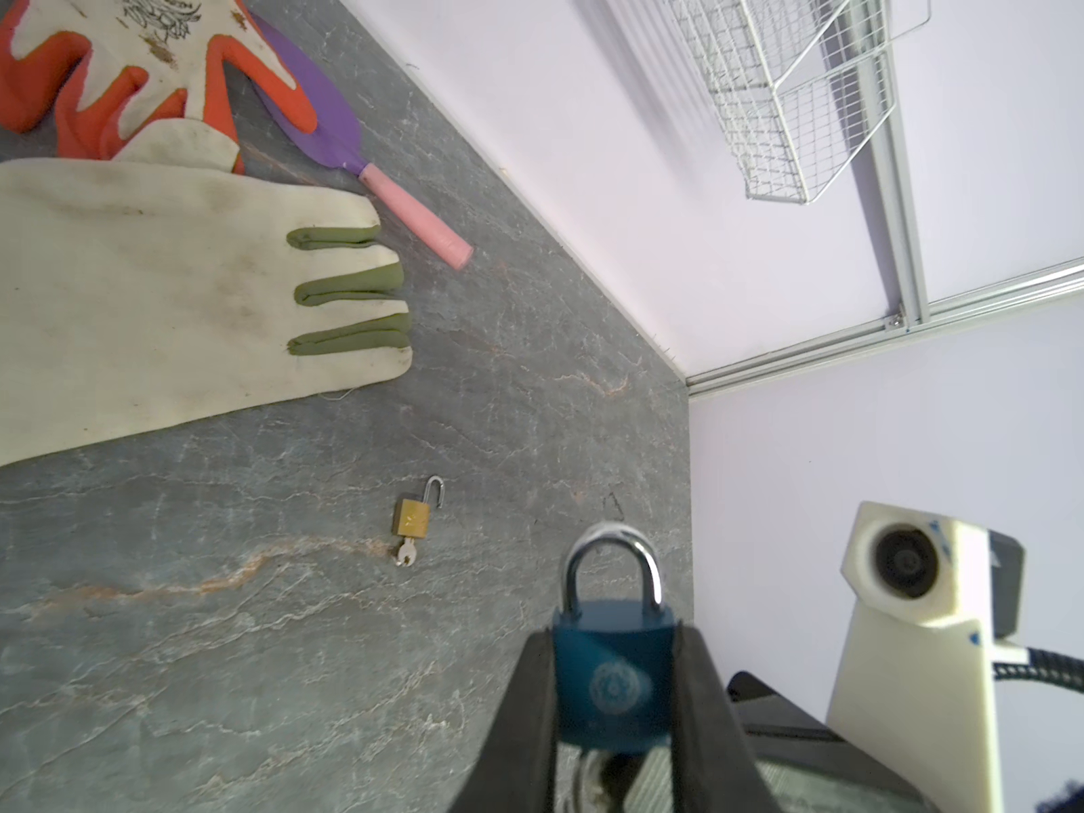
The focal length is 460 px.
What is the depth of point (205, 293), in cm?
26.9
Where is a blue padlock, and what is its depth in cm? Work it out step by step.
Pixel: (615, 639)
Endpoints: (553, 634), (673, 640)
Span in pixels = sqrt((673 - 553)^2 + (640 - 634)^2) = 120 px
Physical span: about 2.3 cm
Distance = focal length * physical span / span in pixels = 460 * 2.3 / 120 = 8.8 cm
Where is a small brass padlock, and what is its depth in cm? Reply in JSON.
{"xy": [412, 517], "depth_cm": 34.3}
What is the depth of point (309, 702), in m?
0.273
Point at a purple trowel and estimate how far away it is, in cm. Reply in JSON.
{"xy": [330, 145], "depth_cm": 35.9}
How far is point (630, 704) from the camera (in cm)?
7.2
